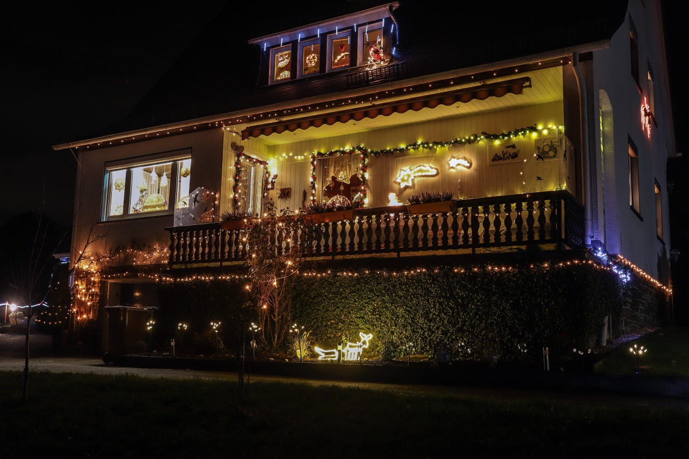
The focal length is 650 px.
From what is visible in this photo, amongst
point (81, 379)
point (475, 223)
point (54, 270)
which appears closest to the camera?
point (81, 379)

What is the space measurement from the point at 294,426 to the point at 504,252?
19.3 ft

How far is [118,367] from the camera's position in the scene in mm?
13164

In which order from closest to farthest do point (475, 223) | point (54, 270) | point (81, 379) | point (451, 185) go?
1. point (81, 379)
2. point (475, 223)
3. point (451, 185)
4. point (54, 270)

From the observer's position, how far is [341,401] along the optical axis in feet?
24.9

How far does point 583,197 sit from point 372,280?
13.8ft

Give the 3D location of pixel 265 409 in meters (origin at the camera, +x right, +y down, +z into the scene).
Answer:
(-0.89, 2.03, 7.32)

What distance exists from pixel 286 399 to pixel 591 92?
27.7 ft

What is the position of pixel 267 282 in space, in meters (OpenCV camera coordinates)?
(-1.58, 1.10, 13.37)

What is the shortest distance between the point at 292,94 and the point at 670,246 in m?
18.7

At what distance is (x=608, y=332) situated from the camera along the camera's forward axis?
1208 centimetres

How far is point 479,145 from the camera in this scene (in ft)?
48.3

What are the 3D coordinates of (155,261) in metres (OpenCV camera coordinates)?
(-4.96, 0.85, 17.03)

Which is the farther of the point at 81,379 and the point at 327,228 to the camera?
the point at 327,228

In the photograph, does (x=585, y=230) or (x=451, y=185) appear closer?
(x=585, y=230)

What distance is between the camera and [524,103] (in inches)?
558

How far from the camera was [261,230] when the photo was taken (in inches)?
542

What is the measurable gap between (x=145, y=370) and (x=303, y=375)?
11.0 ft

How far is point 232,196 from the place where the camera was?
1662 centimetres

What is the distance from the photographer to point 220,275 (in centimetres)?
1468

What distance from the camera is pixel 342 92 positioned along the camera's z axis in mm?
14539

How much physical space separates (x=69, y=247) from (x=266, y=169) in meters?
8.30

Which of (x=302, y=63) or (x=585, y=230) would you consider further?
(x=302, y=63)
